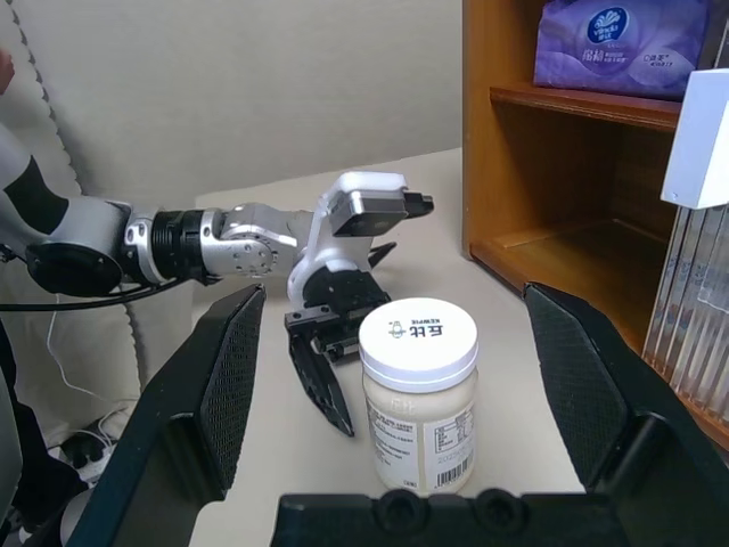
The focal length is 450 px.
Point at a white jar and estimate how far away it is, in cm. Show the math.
Position in the image: (418, 342)
Edges: (366, 396), (474, 396)
Size in pixels = 474 − 366 = 108 px
Real size ≈ 5.4 cm
Depth = focal length × real size ÷ size in pixels = 450 × 5.4 ÷ 108 = 22.5 cm
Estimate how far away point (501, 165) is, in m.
0.422
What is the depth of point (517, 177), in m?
0.432
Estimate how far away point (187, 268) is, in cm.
36.3
